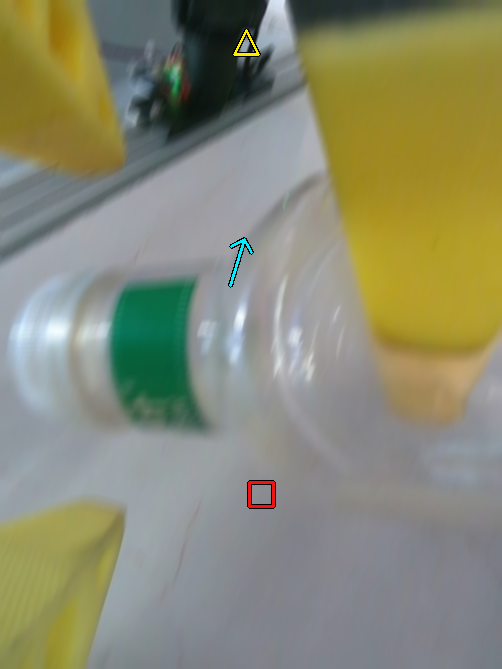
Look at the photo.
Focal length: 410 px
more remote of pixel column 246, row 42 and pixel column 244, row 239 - Pixel column 246, row 42
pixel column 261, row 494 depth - 221 mm
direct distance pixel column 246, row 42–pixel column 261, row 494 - 537 mm
